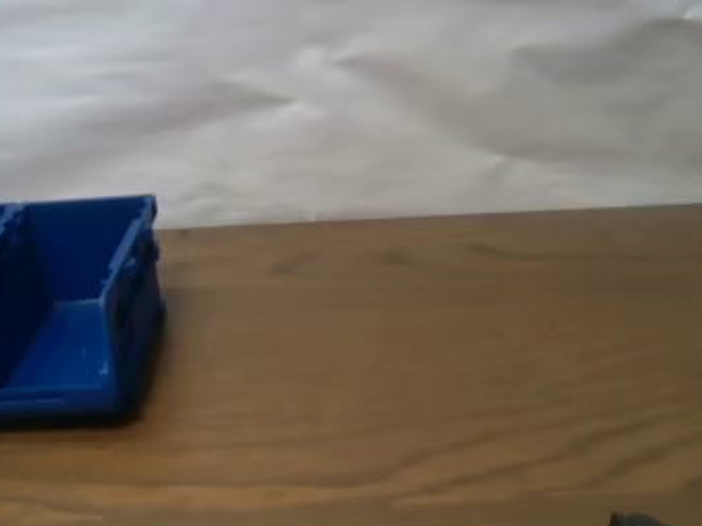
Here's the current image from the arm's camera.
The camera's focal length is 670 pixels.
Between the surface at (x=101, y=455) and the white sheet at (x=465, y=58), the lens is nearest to the surface at (x=101, y=455).
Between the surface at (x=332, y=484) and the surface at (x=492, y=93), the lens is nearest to the surface at (x=332, y=484).
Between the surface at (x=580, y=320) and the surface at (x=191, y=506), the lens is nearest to the surface at (x=191, y=506).
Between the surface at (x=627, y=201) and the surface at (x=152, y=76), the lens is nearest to the surface at (x=152, y=76).
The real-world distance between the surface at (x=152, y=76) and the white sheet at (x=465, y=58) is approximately 25.2cm.
